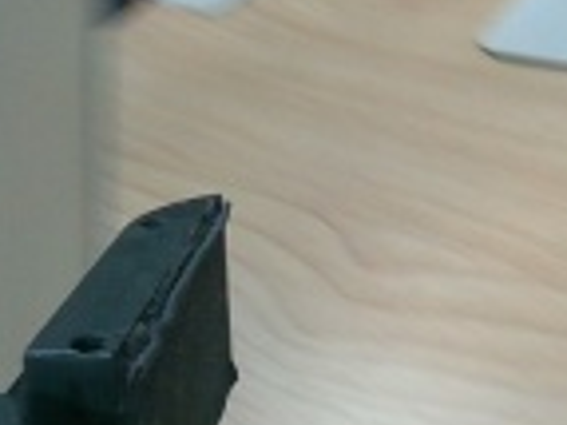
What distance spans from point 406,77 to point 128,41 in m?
0.149

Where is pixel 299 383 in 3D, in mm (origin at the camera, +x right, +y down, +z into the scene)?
(5, 43, 219)

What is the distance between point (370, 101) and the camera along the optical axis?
0.953ft

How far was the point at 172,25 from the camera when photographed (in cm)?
38.6

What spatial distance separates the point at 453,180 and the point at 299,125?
0.069m

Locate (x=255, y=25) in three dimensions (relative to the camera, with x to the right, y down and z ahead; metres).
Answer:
(-0.010, -0.077, 0.358)

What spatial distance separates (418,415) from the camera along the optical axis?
0.654 ft

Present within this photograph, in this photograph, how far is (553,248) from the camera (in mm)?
216

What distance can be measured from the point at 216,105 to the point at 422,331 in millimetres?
143

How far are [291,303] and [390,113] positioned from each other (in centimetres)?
7.9

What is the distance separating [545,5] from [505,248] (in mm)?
107

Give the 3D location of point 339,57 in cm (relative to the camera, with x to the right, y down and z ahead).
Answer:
(2.1, -5.7, 31.7)

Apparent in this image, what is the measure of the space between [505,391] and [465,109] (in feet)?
0.342

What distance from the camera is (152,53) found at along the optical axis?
1.224 feet

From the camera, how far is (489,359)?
202 mm

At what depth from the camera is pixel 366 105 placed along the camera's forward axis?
0.949 feet

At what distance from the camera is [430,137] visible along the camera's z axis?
0.870ft

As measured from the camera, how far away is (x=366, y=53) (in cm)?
31.1
